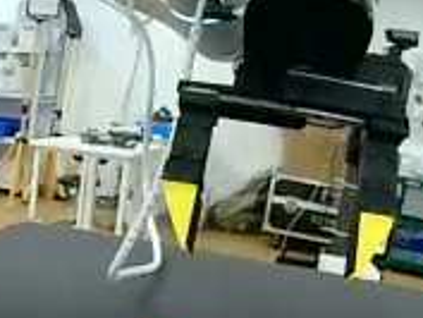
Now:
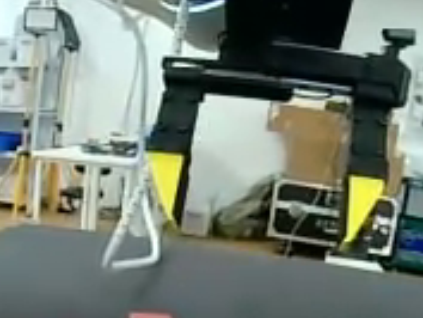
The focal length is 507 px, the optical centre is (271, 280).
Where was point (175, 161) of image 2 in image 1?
[190, 190]
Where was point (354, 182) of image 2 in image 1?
[365, 215]
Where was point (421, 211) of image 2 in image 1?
[417, 211]
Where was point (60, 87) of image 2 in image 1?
[61, 74]
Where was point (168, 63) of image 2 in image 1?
[183, 86]
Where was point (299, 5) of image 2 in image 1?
[318, 37]
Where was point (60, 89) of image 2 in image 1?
[61, 76]
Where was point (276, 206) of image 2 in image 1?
[271, 201]
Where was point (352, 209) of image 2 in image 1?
[361, 245]
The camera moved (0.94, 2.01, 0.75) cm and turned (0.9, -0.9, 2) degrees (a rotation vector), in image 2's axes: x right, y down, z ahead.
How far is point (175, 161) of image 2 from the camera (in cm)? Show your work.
Match in image 1: (190, 190)
Lens distortion: too large to triangulate
Depth ≈ 25.5 cm
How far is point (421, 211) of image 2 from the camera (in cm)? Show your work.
Match in image 1: (417, 211)
Lens distortion: too large to triangulate
Depth ≈ 427.0 cm
